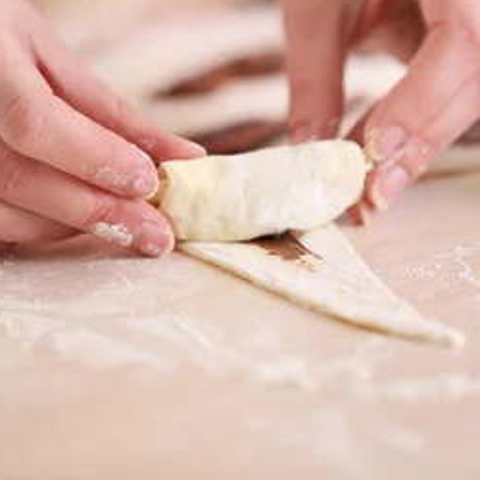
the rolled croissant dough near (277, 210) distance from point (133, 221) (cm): 5.1
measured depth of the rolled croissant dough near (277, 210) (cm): 71.4
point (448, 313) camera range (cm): 65.2
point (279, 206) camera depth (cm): 71.4
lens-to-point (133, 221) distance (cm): 70.6
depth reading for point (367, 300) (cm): 65.9
